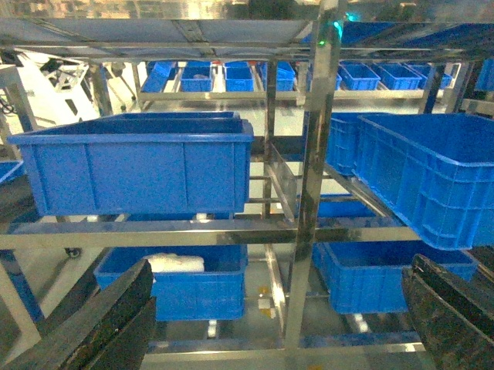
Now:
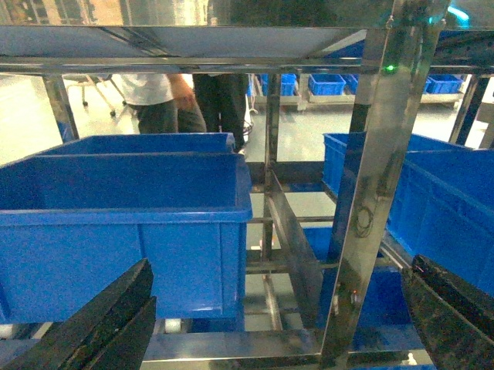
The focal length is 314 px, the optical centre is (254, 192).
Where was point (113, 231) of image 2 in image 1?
[168, 148]
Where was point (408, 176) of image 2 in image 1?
[365, 129]
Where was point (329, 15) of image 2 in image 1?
[289, 15]
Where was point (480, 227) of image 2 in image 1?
[399, 150]
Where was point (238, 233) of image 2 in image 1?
[245, 150]
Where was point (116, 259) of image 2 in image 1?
[168, 168]
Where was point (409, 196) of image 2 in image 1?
[365, 144]
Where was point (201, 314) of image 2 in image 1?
[220, 208]
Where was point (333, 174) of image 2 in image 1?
hidden
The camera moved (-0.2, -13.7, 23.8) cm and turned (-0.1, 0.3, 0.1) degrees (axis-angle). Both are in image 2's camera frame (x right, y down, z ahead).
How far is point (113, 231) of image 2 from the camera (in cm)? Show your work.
Same point in image 1: (168, 148)
Lens distortion: small
Corrected for the turn = (168, 148) rotated by (0.1, -0.3, -0.1) degrees = (166, 148)
Parallax in y = 148 - 231 = -83 px
Pixels from centre = 148 - 192 = -44 px
Depth = (focal length * move down - pixels from centre * move ahead) / parallax = (314 * (-13.7) - (-44) * 23.8) / (-83) = (-4301.8 - (-1047.2)) / (-83) = -3254.6 / (-83) = 39.2 cm
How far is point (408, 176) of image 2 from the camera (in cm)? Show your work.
Same point in image 1: (365, 129)
Lens distortion: small
Corrected for the turn = (365, 129) rotated by (0.1, -0.3, -0.1) degrees = (363, 128)
Parallax in y = 128 - 176 = -48 px
Pixels from centre = 128 - 192 = -64 px
Depth = (focal length * move down - pixels from centre * move ahead) / parallax = (314 * (-13.7) - (-64) * 23.8) / (-48) = (-4301.8 - (-1523.2)) / (-48) = -2778.6 / (-48) = 57.9 cm
